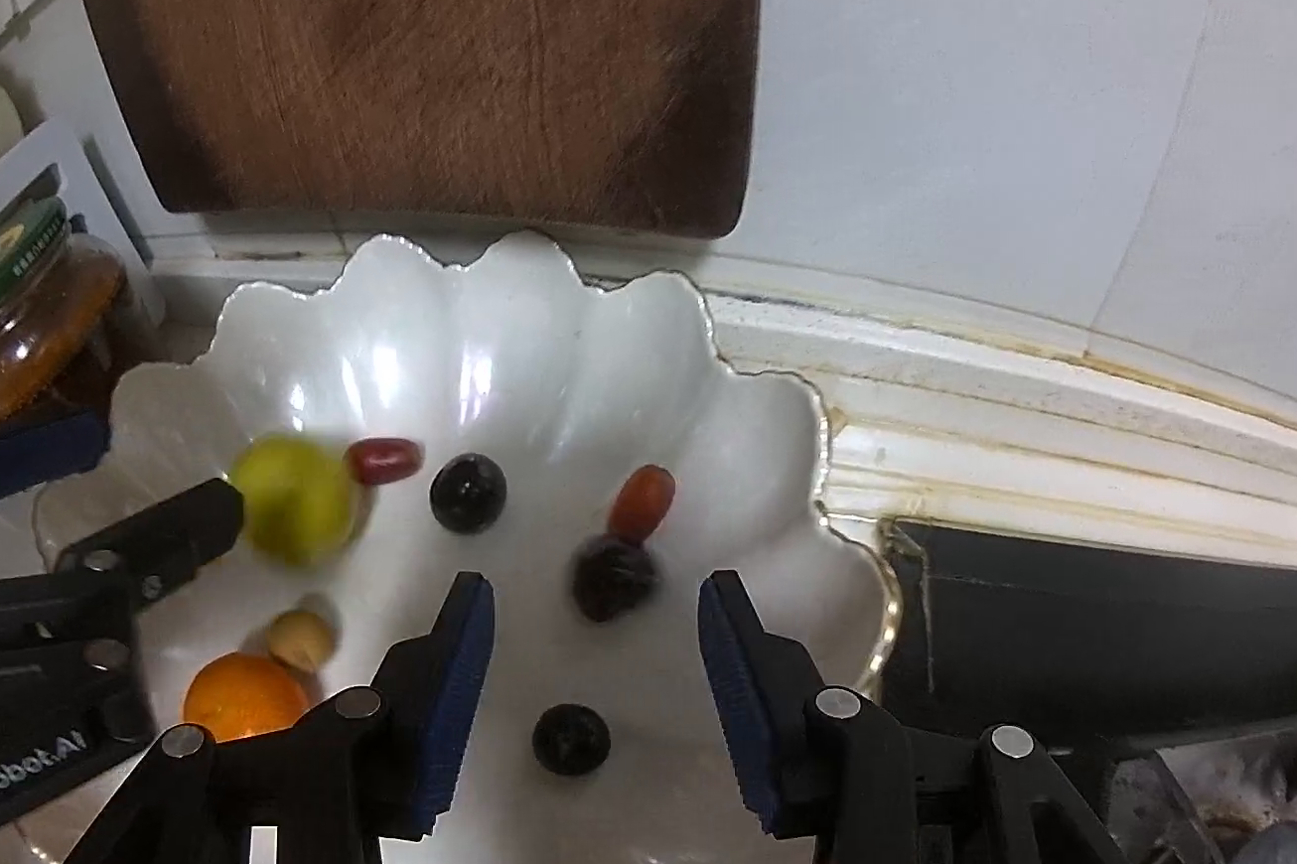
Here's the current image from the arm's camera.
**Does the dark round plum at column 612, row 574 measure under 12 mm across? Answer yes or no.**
no

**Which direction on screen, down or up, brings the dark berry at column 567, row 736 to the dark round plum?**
up

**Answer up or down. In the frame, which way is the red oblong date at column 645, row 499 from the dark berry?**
up

